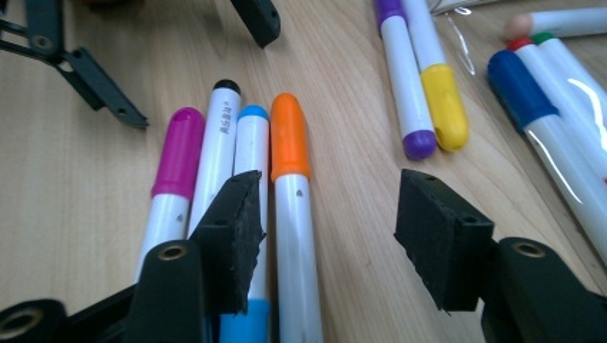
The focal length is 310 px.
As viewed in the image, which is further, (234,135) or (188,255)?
(234,135)

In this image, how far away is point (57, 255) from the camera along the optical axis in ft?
0.420

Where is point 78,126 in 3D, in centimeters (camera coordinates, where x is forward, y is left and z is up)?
(15.8, 11.5, 2.4)

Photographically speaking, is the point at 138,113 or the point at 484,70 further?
the point at 484,70

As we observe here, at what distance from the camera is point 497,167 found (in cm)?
15.0

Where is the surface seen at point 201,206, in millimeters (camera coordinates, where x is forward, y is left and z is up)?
(122, 40, -13)

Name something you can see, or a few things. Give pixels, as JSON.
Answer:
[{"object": "blue marker", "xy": [251, 165]}]

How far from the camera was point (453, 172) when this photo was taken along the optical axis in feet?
0.488

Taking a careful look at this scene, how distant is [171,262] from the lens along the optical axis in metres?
0.062

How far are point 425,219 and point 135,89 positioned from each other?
0.538 ft

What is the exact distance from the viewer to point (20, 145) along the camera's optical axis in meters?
0.153

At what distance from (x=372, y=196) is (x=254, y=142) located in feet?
0.194

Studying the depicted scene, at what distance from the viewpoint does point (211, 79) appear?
174mm

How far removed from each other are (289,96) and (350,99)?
0.037 meters

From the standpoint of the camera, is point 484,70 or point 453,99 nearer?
point 453,99

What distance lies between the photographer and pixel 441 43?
0.191 meters

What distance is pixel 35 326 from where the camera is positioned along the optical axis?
52mm

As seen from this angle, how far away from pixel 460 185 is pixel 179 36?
181 millimetres
